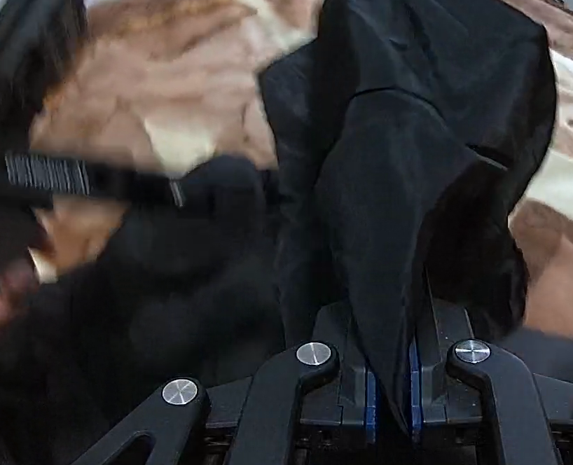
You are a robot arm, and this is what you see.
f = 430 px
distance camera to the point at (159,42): 60.9 cm
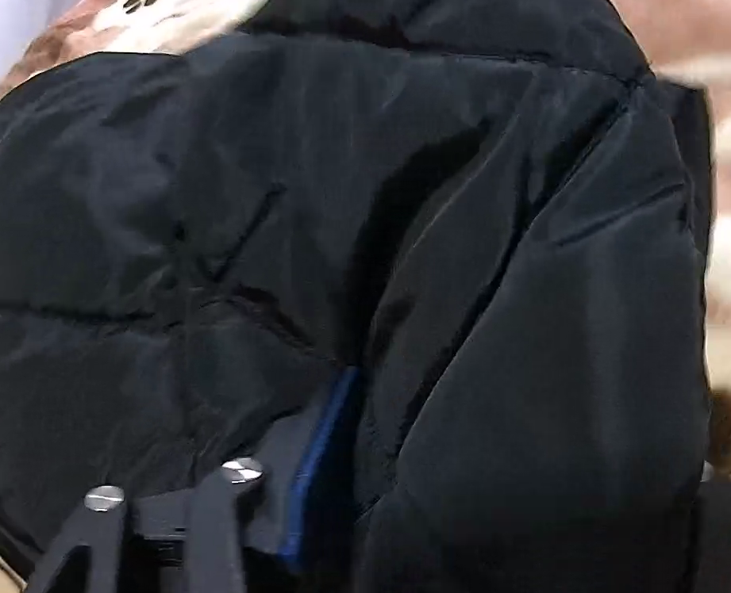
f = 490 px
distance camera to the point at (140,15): 60.0 cm
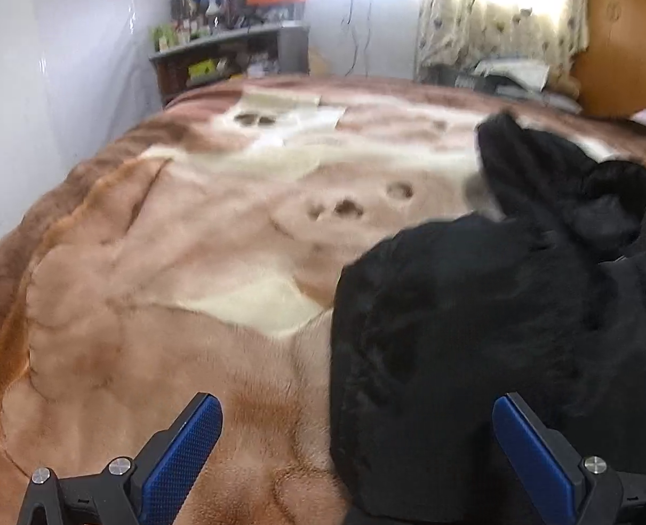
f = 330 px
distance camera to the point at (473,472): 12.1 cm
